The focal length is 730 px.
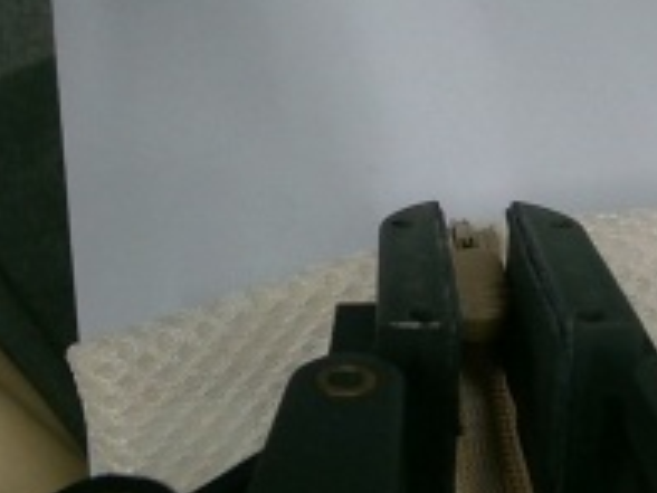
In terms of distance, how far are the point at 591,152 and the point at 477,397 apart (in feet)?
0.223

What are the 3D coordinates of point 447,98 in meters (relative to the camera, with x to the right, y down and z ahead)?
(0.024, -0.030, 0.146)

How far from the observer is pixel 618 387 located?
0.070m

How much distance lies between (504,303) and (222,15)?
3.87 inches

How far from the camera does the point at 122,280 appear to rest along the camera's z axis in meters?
0.148

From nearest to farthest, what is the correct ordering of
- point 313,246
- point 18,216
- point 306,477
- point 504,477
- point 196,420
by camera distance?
1. point 306,477
2. point 504,477
3. point 196,420
4. point 313,246
5. point 18,216

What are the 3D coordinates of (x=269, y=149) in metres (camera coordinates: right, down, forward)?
(-0.011, -0.020, 0.149)

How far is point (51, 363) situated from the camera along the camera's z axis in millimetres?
218

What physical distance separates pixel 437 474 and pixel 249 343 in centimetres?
4.8

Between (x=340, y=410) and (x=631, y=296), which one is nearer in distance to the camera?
(x=340, y=410)

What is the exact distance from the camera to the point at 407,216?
0.098 meters

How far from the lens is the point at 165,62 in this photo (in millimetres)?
157

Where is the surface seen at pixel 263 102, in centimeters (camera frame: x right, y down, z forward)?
(-1.3, -3.0, 15.1)

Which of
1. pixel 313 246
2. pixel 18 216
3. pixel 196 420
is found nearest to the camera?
pixel 196 420

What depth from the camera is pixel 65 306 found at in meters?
0.229

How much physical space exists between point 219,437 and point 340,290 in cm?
3.0

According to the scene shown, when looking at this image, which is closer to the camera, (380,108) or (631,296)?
(631,296)

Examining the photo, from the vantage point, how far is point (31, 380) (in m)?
0.210

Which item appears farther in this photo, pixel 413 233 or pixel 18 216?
pixel 18 216

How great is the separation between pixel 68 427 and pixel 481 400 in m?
0.147

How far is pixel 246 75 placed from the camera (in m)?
0.154

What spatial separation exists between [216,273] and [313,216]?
0.071 ft

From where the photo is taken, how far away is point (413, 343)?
2.92 inches
